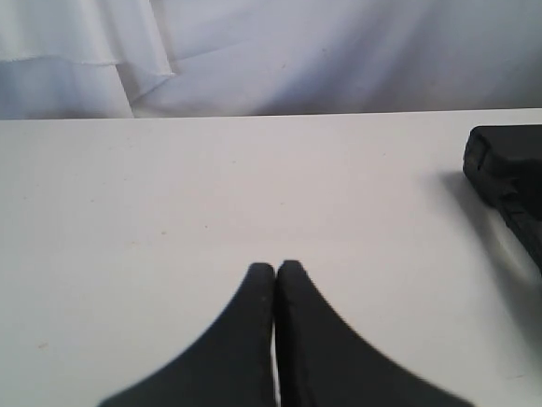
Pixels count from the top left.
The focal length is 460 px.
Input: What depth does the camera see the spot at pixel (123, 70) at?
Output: 0.819 metres
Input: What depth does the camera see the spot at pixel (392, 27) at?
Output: 0.767 metres
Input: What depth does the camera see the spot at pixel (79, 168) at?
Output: 0.586 metres
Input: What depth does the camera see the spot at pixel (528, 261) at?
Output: 0.392 metres
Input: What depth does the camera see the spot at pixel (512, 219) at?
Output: 0.388 metres
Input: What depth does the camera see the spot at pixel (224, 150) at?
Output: 0.605 metres
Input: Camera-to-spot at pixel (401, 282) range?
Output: 0.380 metres
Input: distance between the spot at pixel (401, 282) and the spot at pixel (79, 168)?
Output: 0.420 metres
